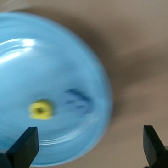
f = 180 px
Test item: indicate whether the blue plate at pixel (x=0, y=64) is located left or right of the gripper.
left
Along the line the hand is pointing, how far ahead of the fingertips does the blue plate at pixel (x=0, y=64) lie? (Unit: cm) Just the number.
5.2
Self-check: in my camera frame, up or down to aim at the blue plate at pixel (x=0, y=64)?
up
